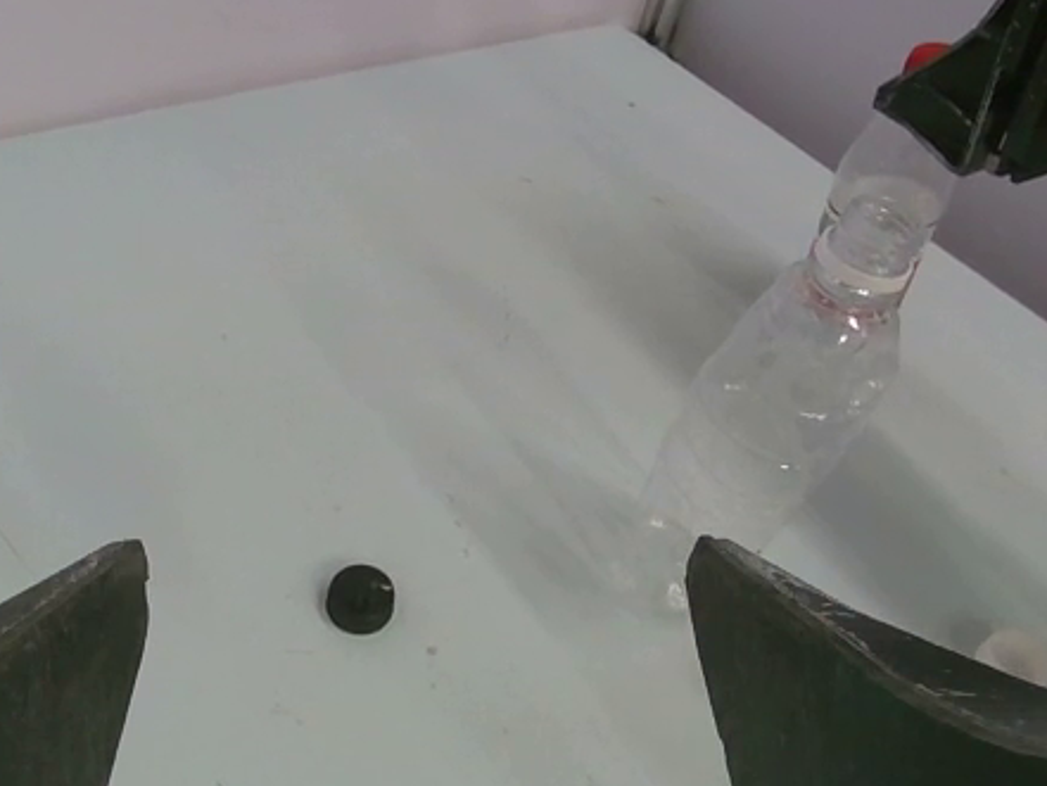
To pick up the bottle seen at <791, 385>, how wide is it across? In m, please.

Roughly 0.060 meters.

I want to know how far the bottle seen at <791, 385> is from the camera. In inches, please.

The camera is 12.7 inches from the bottle seen at <791, 385>.

